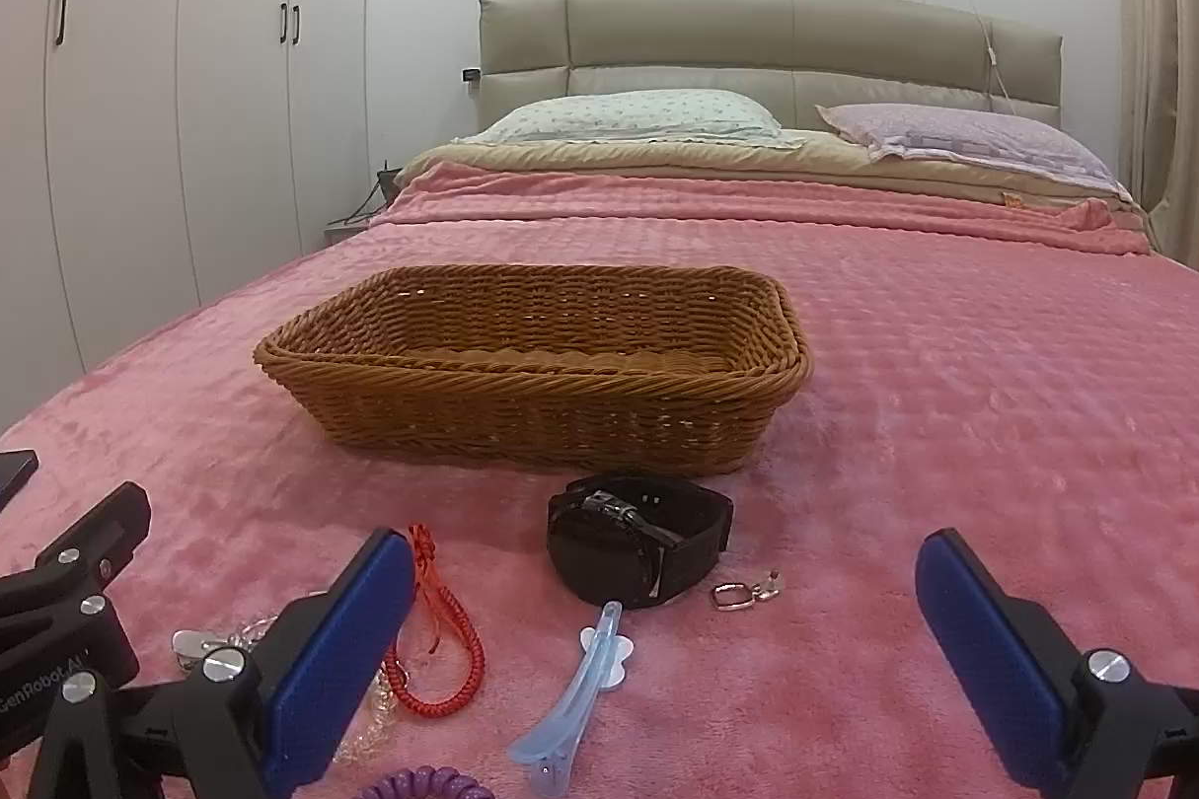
the black watch at 626,538 span across (cm) ... 6.5
the brown wicker basket at 642,332 camera distance (cm) ... 41.1
farther target (the light blue plastic hair clip at 544,751, the black watch at 626,538) ... black watch
